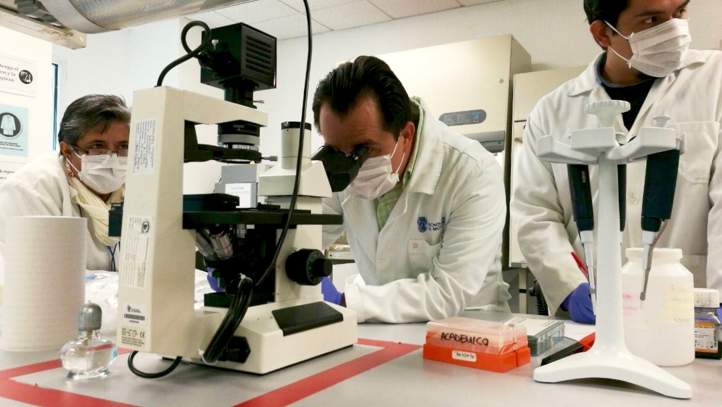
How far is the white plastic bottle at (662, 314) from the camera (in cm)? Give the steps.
Edge pixels: (657, 247), (659, 366)
Real size ≈ 17.9 cm
Size in pixels = √((659 − 657)² + (366 − 247)²) = 119 px
Focal length ≈ 530 px
Depth = focal length × real size ÷ size in pixels = 530 × 17.9 ÷ 119 = 79.7 cm
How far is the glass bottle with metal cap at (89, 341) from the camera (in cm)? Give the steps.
Edge pixels: (88, 303), (88, 379)
Real size ≈ 10.5 cm
Size in pixels = 379 − 303 = 76 px
Depth = focal length × real size ÷ size in pixels = 530 × 10.5 ÷ 76 = 73.2 cm
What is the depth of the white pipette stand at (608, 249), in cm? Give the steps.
Edge pixels: (625, 101), (617, 381)
Real size ≈ 36.2 cm
Size in pixels = √((625 − 617)² + (381 − 101)²) = 280 px
Depth = focal length × real size ÷ size in pixels = 530 × 36.2 ÷ 280 = 68.5 cm
